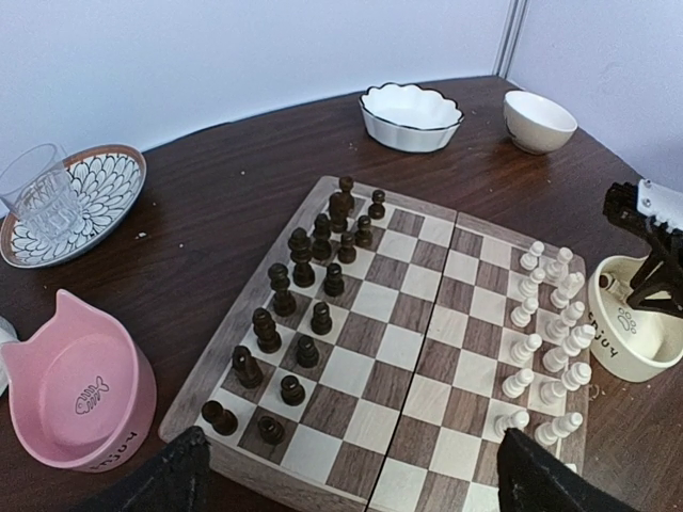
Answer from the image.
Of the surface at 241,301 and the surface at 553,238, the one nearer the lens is the surface at 241,301.
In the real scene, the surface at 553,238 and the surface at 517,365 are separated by 19.3 centimeters, point to point.
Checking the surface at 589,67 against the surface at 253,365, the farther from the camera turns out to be the surface at 589,67.
